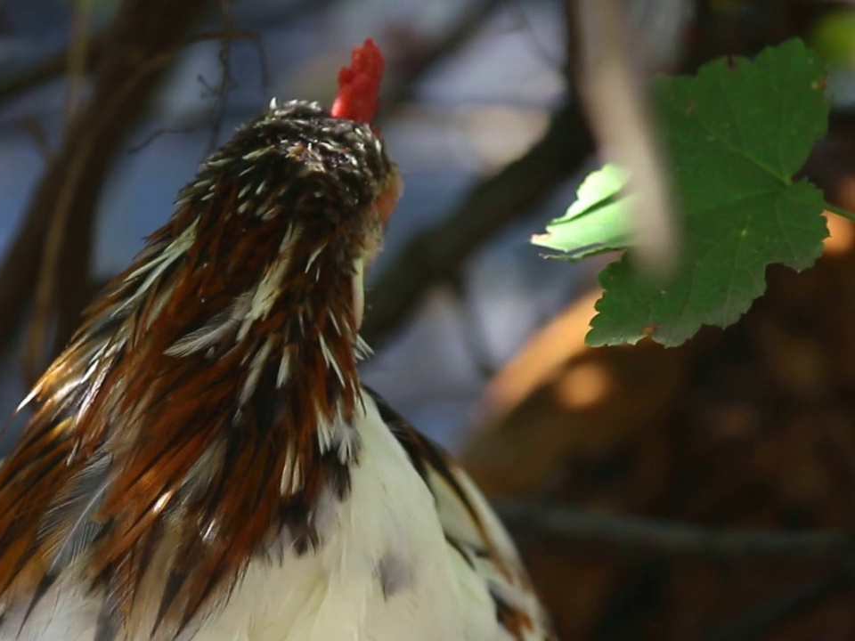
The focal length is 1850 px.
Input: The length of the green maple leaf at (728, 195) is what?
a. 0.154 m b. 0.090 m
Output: b
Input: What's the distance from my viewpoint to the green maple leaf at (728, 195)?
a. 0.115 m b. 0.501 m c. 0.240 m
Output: b
